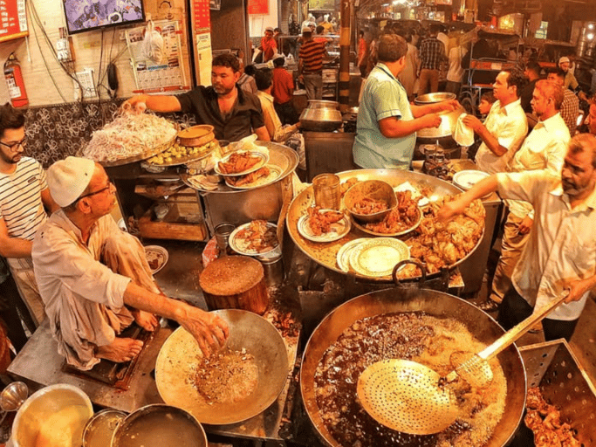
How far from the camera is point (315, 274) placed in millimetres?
3156

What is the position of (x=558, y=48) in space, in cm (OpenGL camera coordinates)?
(1026, 688, -1529)

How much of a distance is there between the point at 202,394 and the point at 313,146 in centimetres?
428

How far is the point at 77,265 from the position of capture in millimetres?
2277

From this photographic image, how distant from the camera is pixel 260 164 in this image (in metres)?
3.44

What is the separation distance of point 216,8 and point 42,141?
14.4ft

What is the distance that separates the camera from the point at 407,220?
10.0 ft

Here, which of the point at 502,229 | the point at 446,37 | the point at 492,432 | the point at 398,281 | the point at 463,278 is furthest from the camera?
the point at 446,37

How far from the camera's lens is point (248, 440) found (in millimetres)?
2401

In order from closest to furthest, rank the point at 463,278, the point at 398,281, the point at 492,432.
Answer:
the point at 492,432
the point at 398,281
the point at 463,278

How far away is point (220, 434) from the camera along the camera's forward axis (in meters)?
2.31

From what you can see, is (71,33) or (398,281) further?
(71,33)

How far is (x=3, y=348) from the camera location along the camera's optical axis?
365cm

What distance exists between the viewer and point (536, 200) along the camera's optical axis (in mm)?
3201

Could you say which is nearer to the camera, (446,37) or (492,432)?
(492,432)

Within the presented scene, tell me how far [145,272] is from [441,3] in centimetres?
2245

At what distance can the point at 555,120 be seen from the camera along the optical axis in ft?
13.4

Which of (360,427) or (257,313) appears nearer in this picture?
(360,427)

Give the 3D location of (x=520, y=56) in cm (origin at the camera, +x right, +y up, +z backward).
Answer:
(836, 628, -1462)

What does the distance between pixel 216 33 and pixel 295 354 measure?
9353 mm

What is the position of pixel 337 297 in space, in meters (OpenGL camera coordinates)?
(0.27, -0.51, -2.70)

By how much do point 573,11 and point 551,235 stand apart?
19529 mm

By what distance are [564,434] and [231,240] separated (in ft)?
8.86
